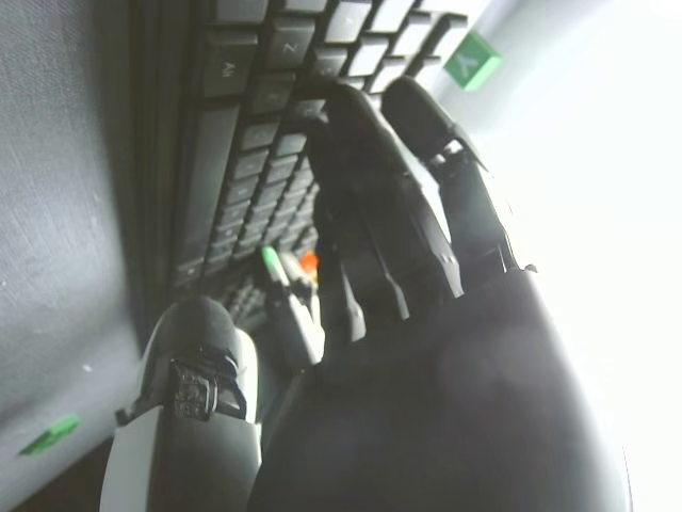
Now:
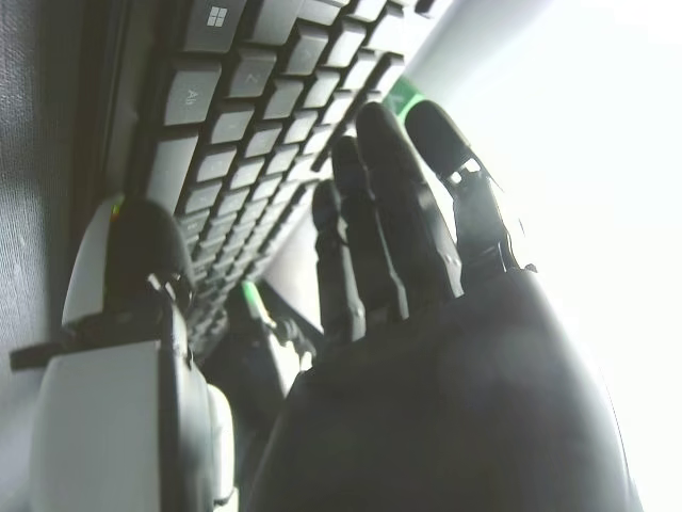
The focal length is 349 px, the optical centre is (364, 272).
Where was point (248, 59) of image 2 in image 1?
[283, 29]
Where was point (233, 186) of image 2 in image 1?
[280, 153]
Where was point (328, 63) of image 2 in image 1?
[374, 29]
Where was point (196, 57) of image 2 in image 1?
[230, 30]
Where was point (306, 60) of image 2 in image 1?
[347, 27]
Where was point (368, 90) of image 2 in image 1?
[424, 55]
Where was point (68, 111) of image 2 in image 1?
[124, 83]
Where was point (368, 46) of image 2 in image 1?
[421, 8]
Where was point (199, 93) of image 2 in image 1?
[236, 65]
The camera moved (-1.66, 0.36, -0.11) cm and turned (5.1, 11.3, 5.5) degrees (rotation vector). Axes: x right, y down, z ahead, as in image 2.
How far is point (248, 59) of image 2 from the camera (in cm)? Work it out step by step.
In image 1: (283, 29)
Lens distortion: small
Corrected for the turn = (283, 29) rotated by (-5.1, -11.3, -5.5) degrees = (190, 69)
Disparity in x = 190 - 248 = -58 px
Pixels from centre = 190 - 364 = -174 px
Depth = (focal length * move right - pixels from centre * move ahead) / disparity = (349 * (-1.66) - (-174) * (-0.11)) / (-58) = (-579.34 - 19.14) / (-58) = -598.48 / (-58) = 10.3 cm
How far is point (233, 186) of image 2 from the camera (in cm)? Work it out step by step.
In image 1: (280, 153)
Lens distortion: small
Corrected for the turn = (280, 153) rotated by (-5.1, -11.3, -5.5) degrees = (195, 192)
Disparity in x = 195 - 233 = -38 px
Pixels from centre = 195 - 364 = -169 px
Depth = (focal length * move right - pixels from centre * move ahead) / disparity = (349 * (-1.66) - (-169) * (-0.11)) / (-38) = (-579.34 - 18.59) / (-38) = -597.93 / (-38) = 15.7 cm
